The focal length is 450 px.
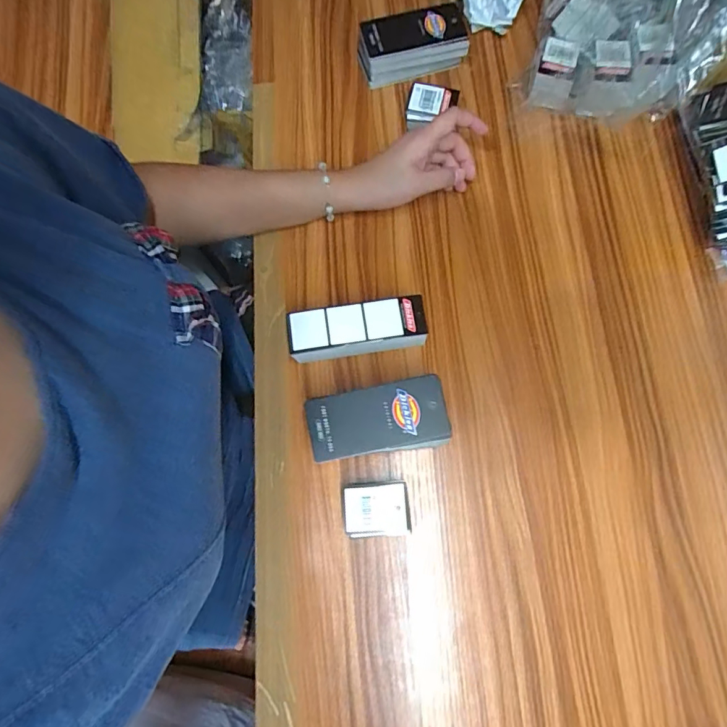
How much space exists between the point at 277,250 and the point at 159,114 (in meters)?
0.213

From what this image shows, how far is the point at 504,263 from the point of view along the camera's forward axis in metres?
0.466

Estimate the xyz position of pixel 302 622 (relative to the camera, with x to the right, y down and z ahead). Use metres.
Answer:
(-0.051, 0.217, 0.381)

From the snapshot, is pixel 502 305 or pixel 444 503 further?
pixel 502 305

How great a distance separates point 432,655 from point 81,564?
0.291m

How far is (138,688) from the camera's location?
21.3 cm

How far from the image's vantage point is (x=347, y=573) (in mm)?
389

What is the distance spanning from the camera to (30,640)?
0.598ft

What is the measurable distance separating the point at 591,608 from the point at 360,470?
0.224 meters

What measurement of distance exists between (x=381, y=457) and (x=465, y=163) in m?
0.306

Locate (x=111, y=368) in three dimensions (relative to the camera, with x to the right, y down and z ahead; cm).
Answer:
(-12.7, 0.2, 22.9)

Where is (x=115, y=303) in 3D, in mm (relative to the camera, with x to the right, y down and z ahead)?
(-129, -31, 237)

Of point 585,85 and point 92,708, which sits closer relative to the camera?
point 92,708

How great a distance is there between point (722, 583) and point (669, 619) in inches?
2.42

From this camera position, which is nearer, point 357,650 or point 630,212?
point 357,650

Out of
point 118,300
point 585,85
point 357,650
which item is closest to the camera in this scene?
point 118,300

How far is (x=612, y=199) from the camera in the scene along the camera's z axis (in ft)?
1.595

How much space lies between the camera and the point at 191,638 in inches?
18.69

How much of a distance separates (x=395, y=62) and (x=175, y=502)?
48.2 centimetres

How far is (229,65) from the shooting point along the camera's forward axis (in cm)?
55.6

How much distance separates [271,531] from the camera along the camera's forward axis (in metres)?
0.399

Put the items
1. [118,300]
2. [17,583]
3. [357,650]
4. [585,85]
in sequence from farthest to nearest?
1. [585,85]
2. [357,650]
3. [118,300]
4. [17,583]

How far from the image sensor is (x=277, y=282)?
45.7 cm
